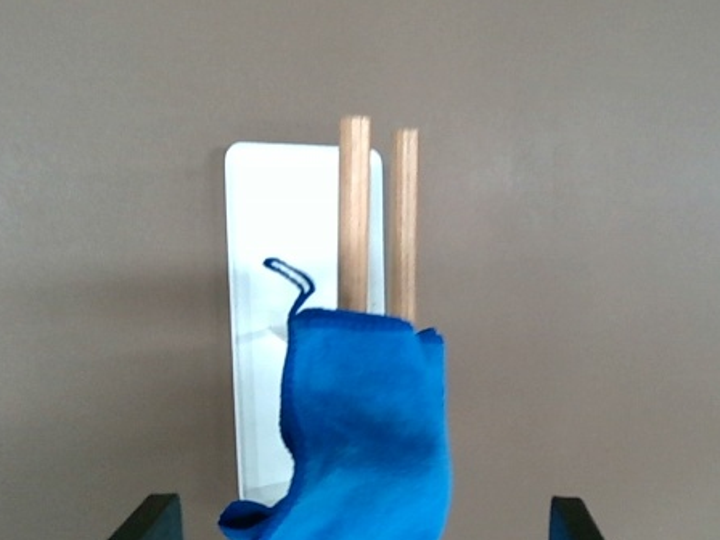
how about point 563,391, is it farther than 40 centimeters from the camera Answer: yes
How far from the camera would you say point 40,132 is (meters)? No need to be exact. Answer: 0.37 meters, roughly.
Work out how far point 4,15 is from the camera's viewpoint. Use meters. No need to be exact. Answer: 0.36 meters.
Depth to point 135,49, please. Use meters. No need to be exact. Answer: The camera is 0.39 meters from point 135,49.
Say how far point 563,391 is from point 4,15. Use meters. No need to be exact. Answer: About 0.47 meters.
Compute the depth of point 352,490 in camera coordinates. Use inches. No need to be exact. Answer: I'd estimate 11 inches.
